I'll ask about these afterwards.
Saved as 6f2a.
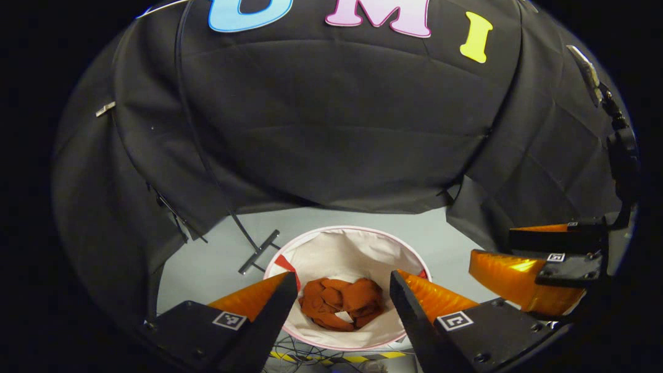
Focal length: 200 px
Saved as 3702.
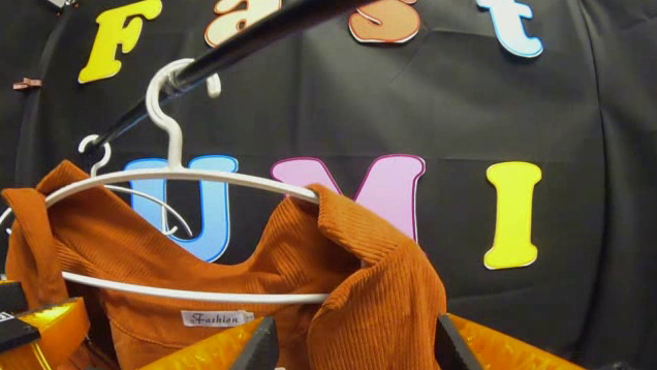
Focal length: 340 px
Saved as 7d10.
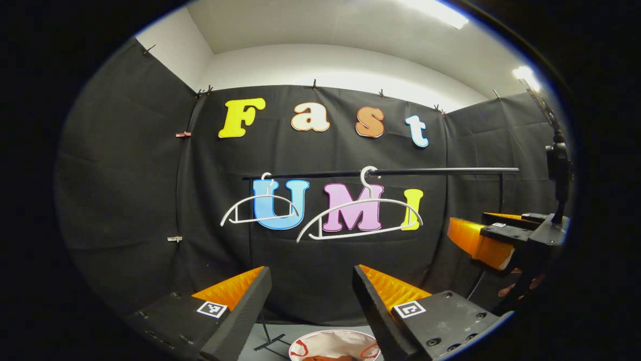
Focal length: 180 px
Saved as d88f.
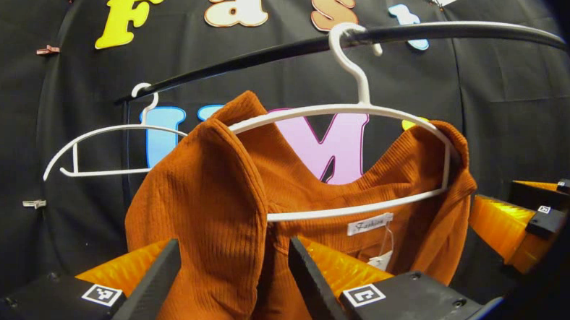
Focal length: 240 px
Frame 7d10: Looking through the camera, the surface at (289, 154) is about 36.2 inches away.
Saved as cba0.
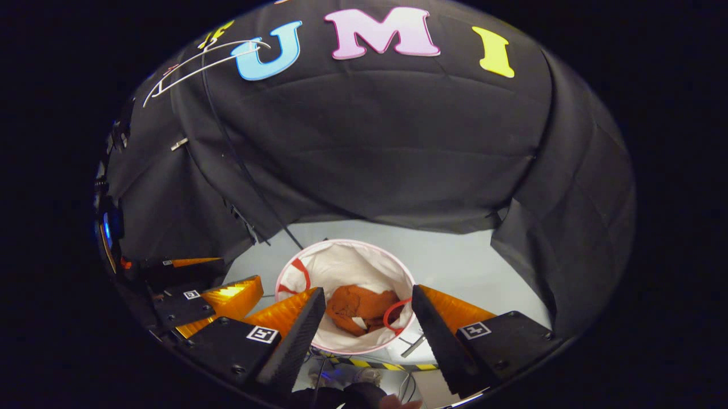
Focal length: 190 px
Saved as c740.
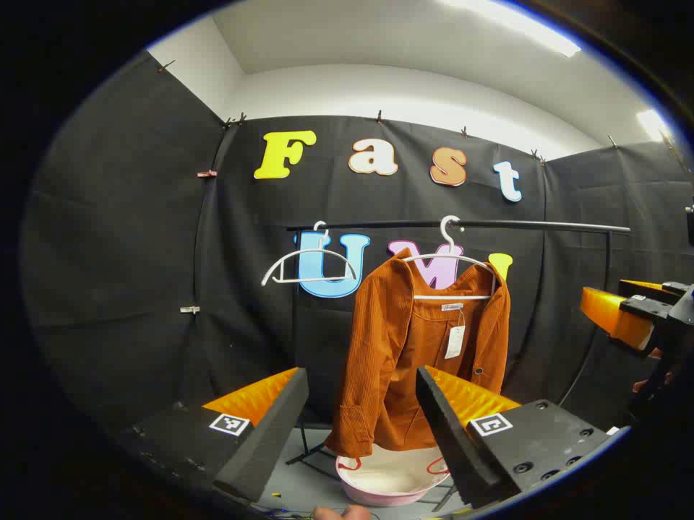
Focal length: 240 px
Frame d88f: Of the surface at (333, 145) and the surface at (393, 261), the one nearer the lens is the surface at (393, 261).
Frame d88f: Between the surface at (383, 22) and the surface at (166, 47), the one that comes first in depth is the surface at (166, 47).
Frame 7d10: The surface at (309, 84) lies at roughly 39.8 inches from the camera.
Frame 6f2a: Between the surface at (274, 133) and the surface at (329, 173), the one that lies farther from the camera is the surface at (329, 173).
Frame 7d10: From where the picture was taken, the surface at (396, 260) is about 34.4 inches away.
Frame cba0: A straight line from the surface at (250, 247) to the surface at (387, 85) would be 49.9 inches long.
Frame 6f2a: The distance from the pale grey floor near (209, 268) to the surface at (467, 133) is 54.0 inches.
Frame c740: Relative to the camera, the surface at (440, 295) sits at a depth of 20.2 inches.
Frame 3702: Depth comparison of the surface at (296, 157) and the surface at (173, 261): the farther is the surface at (296, 157).
